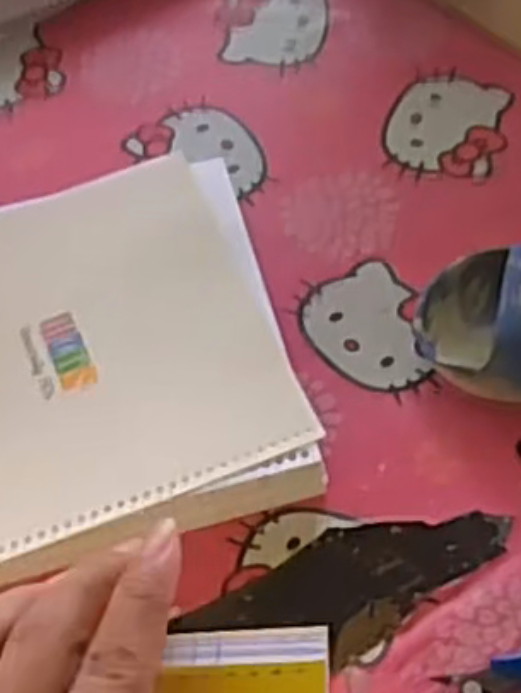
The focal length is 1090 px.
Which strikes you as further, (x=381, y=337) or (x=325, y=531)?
(x=381, y=337)

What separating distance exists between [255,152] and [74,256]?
14.1 centimetres

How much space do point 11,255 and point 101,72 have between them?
0.176 metres

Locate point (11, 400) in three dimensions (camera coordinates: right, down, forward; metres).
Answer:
(-0.123, 0.027, 0.534)

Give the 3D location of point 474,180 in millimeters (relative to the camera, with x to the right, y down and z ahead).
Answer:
(124, -97, 635)

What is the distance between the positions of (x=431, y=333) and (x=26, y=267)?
0.704ft

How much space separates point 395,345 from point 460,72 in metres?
0.209

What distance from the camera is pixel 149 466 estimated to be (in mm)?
518

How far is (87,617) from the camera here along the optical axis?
0.926ft

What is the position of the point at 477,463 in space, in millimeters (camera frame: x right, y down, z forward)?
(108, 58, 539)

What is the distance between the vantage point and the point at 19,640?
27.7 centimetres

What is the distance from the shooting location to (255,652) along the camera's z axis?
28.5cm

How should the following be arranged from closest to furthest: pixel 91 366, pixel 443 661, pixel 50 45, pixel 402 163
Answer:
pixel 443 661, pixel 91 366, pixel 402 163, pixel 50 45

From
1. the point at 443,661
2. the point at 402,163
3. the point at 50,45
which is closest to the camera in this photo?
the point at 443,661

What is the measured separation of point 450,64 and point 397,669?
38.7cm

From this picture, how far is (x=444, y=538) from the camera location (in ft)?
1.697

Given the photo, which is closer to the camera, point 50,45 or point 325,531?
point 325,531

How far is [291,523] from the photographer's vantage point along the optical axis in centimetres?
52.4

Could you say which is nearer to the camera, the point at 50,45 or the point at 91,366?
the point at 91,366

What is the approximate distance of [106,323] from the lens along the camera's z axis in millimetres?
556

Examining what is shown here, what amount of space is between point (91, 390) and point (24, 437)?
0.040m

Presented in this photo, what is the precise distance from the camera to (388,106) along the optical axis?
2.186ft

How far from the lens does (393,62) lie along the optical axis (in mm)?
688
